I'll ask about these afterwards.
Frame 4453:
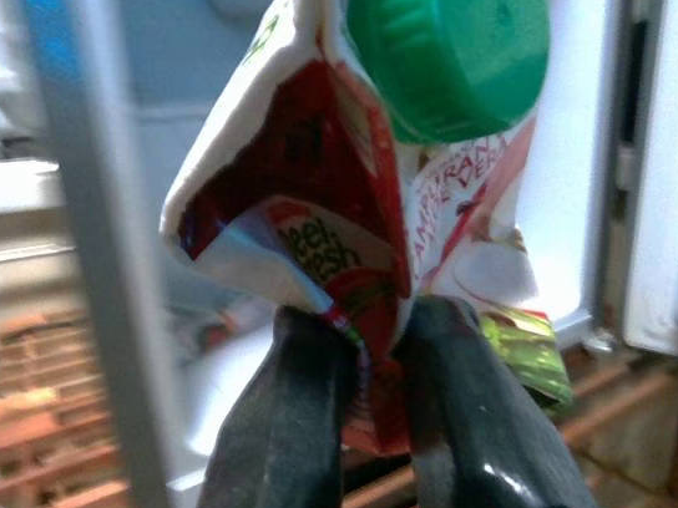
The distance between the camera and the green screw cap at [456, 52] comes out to six centimetres.
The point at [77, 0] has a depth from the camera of nineteen centimetres.
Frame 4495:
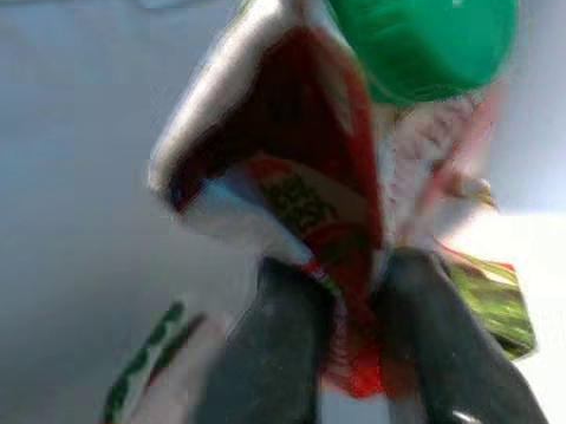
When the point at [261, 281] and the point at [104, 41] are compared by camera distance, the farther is the point at [104, 41].
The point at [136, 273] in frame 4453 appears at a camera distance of twenty-two centimetres.
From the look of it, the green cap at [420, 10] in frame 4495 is six centimetres from the camera.
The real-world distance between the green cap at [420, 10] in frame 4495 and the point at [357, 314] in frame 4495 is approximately five centimetres.
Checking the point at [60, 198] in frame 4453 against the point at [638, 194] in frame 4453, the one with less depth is the point at [60, 198] in frame 4453.
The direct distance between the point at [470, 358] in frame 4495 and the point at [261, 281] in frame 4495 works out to three centimetres.
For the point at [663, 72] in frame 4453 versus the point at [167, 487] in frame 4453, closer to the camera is the point at [167, 487] in frame 4453.
